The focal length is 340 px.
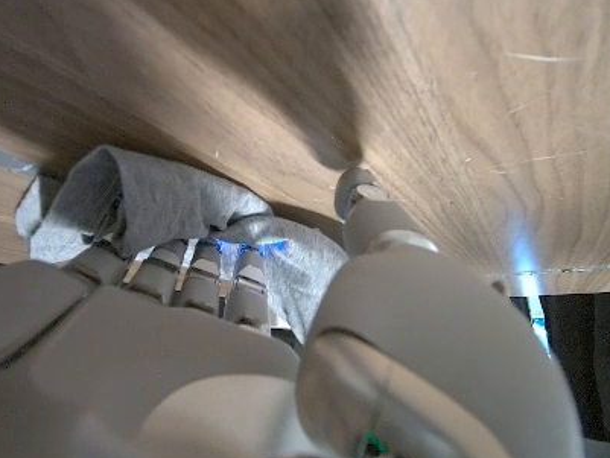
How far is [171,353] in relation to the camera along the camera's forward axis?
6.0cm

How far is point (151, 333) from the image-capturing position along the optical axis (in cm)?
6.2

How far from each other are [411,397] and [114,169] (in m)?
0.097

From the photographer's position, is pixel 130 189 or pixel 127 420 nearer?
pixel 127 420

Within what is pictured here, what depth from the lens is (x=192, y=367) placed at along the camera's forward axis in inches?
2.35

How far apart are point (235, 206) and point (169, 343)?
7.3cm

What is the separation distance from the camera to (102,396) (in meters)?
0.050

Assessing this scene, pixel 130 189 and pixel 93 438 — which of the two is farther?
pixel 130 189

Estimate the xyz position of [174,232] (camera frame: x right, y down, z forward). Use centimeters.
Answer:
(-4.5, 0.1, 10.8)

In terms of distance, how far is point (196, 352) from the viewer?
62 millimetres

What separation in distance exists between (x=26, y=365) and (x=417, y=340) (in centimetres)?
6.2

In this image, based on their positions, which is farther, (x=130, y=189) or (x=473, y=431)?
(x=130, y=189)

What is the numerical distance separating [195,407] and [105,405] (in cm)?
1.5

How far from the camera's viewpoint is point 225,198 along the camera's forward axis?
0.125m

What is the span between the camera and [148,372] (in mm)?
56

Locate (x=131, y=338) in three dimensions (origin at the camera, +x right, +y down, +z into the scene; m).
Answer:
(-0.033, 0.020, 0.059)

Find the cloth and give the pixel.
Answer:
(152, 209)

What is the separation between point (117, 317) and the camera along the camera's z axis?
0.200 feet
